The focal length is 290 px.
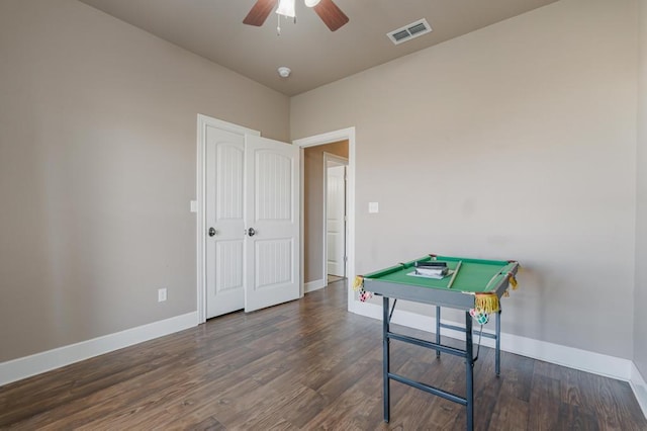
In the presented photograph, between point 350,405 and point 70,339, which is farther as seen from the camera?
point 70,339

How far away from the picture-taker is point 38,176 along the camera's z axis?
2.15 m

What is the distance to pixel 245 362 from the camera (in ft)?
7.53

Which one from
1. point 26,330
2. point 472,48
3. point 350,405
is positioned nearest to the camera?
point 350,405

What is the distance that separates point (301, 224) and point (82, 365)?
266cm

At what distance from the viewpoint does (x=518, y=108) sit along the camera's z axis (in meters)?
2.46

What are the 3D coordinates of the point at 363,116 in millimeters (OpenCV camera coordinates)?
(475, -1173, 3459)

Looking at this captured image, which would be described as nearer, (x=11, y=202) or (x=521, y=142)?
(x=11, y=202)

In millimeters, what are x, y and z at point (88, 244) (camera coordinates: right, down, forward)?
(-1920, 235, 2375)

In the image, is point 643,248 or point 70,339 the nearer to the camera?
point 643,248

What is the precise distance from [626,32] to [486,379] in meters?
2.64

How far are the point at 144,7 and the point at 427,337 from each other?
12.5ft

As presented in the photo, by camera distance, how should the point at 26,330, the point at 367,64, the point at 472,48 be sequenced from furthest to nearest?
1. the point at 367,64
2. the point at 472,48
3. the point at 26,330

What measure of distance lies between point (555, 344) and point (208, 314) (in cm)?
323

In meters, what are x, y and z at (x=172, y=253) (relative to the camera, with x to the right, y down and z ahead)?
(-1.51, 0.38, 2.91)

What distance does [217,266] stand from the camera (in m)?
3.29

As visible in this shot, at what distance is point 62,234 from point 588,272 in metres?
4.01

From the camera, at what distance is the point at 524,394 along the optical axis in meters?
1.89

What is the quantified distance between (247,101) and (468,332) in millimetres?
3404

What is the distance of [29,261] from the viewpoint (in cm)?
211

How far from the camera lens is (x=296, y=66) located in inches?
131

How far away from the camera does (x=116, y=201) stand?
2529mm

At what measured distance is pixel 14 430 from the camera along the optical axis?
1.58 m
